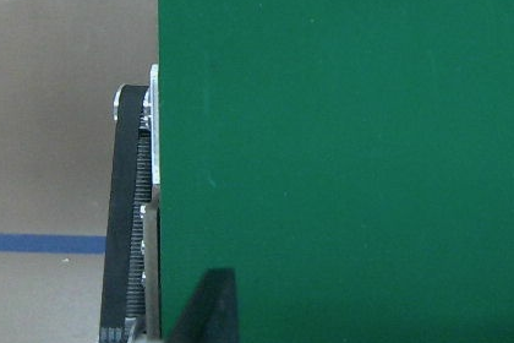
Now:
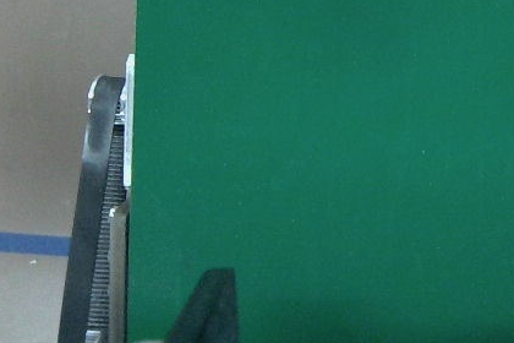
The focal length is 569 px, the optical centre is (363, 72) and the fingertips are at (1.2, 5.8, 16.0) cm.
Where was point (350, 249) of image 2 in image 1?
[359, 241]
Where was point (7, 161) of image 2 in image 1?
[37, 168]
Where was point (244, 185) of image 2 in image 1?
[262, 181]
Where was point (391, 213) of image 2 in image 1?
[394, 206]
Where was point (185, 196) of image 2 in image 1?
[209, 193]
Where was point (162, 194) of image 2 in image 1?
[188, 191]
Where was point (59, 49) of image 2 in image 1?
[81, 62]
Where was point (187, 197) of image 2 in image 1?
[212, 194]
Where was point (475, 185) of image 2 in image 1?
[469, 173]
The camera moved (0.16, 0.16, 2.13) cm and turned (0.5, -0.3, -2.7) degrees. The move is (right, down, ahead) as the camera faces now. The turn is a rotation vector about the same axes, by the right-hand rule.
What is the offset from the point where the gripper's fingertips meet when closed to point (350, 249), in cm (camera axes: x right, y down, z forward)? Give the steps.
Same point in image 1: (359, 241)
Lens distortion: small
Without the rotation = (359, 241) rotated by (-0.5, 0.3, 2.7) degrees = (354, 246)
Shift in x = 354 - 350 = 4 px, too small to triangulate
Depth ≈ 20.5 cm
Right of the camera = (x - centre x) · depth / focal length = (350 - 363) · 20.5 / 569 = -0.5 cm
Down from the camera = (y - centre y) · depth / focal length = (249 - 72) · 20.5 / 569 = 6.4 cm
From the fingertips = (right, down, depth) - fingertips = (-0.5, 6.4, 20.5) - (1.2, 5.8, 16.0) = (-1.7, 0.6, 4.5) cm
Would closing now pinch that exact spot? no
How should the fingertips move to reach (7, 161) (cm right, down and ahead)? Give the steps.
Same point in image 1: (37, 168)
Lens distortion: small
Without the rotation = (37, 168) rotated by (-0.5, 0.3, 2.7) degrees = (36, 157)
Shift in x = 36 - 7 = 29 px
Pixels from centre = 36 - 363 = -327 px
Depth = (focal length · move right - pixels from centre · move ahead) / shift = (569 · 0.16 - (-327) · 2.13) / 29 = (91.04 - (-696.51)) / 29 = 787.55 / 29 = 27.2 cm
Right of the camera = (x - centre x) · depth / focal length = (7 - 363) · 27.2 / 569 = -17.0 cm
Down from the camera = (y - centre y) · depth / focal length = (161 - 72) · 27.2 / 569 = 4.3 cm
From the fingertips = (right, down, depth) - fingertips = (-17.0, 4.3, 27.2) - (1.2, 5.8, 16.0) = (-18.2, -1.5, 11.2) cm
Would closing now pinch that exact spot? no
